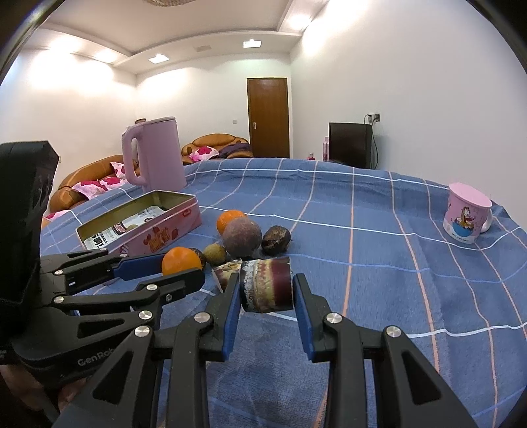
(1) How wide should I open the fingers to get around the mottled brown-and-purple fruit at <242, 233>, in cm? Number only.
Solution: 4.2
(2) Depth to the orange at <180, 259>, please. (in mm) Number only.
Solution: 146
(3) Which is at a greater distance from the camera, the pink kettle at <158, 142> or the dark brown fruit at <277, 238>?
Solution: pink kettle
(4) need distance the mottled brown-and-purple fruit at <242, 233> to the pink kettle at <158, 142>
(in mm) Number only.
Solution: 417
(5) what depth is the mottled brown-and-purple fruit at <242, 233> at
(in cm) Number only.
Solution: 22.0
